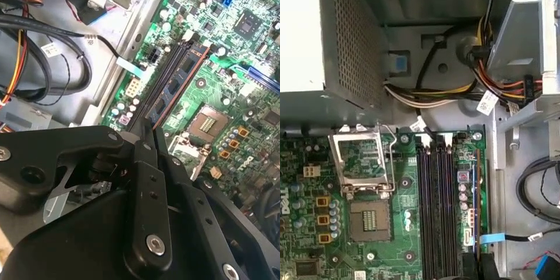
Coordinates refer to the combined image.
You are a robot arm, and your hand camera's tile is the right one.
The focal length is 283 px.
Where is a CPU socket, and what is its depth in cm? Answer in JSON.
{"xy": [368, 218], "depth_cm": 28.4}
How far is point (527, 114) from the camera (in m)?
0.164
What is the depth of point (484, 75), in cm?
24.1
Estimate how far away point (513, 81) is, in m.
0.269
